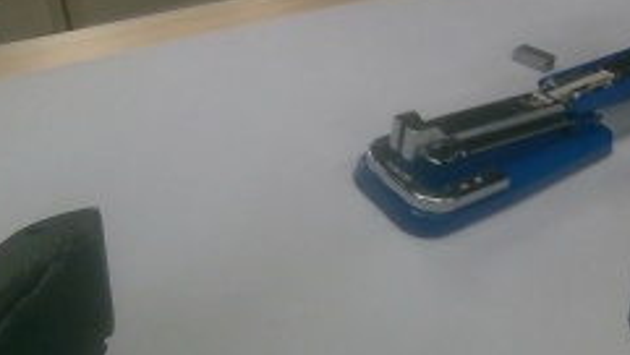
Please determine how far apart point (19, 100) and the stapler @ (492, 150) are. The direct distance between point (19, 100) and the stapler @ (492, 150) works out to 9.9 inches.
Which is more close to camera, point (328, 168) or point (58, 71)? Of point (328, 168) and point (58, 71), the lower depth value goes to point (328, 168).
